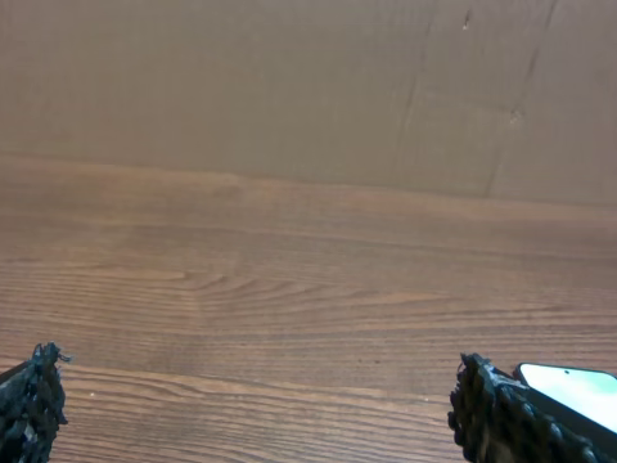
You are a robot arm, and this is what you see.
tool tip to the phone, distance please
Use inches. approximately 12.9 inches
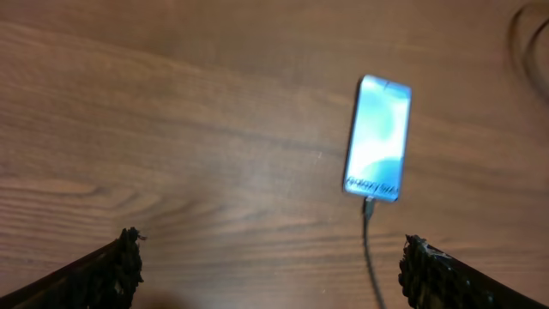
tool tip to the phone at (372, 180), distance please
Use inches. approximately 11.1 inches
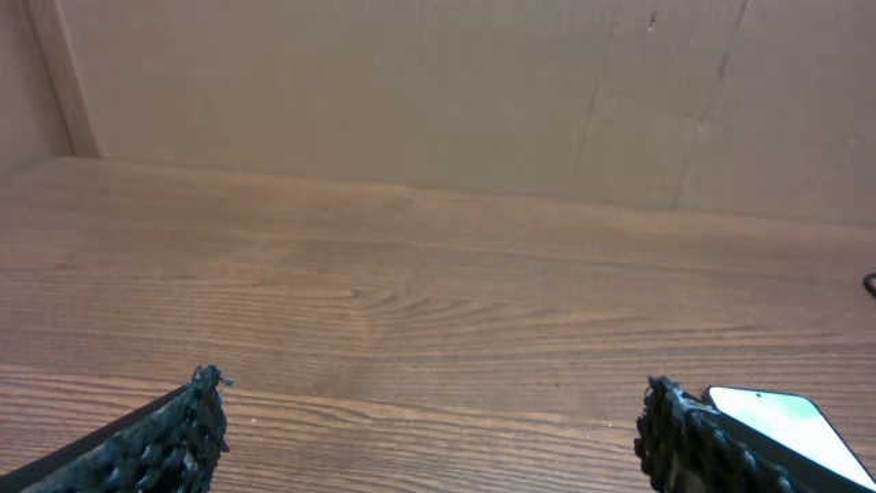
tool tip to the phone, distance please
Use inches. approximately 12.8 inches
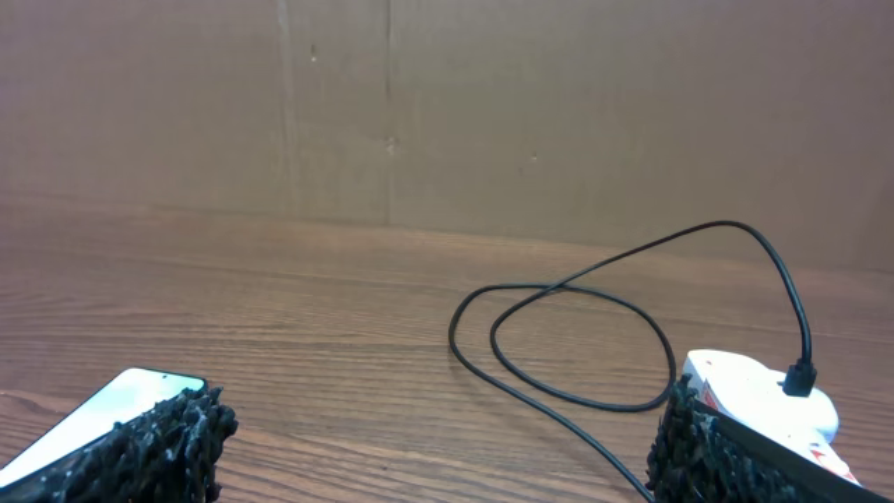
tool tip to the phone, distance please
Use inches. approximately 13.4 inches
